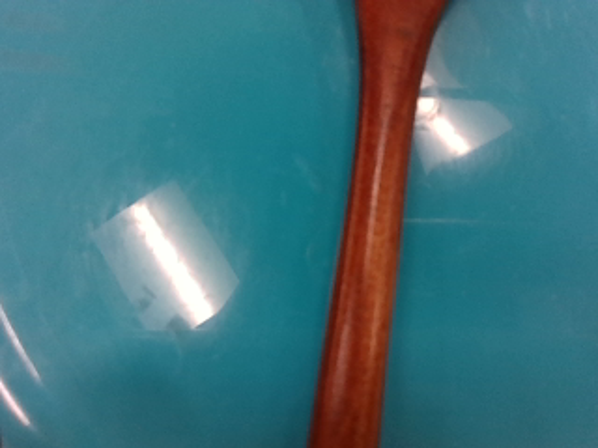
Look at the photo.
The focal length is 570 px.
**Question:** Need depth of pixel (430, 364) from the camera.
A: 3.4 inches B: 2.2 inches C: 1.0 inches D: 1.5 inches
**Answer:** A: 3.4 inches

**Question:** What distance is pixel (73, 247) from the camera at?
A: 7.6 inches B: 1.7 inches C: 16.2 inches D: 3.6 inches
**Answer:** D: 3.6 inches

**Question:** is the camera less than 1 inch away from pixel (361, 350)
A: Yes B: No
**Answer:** B: No

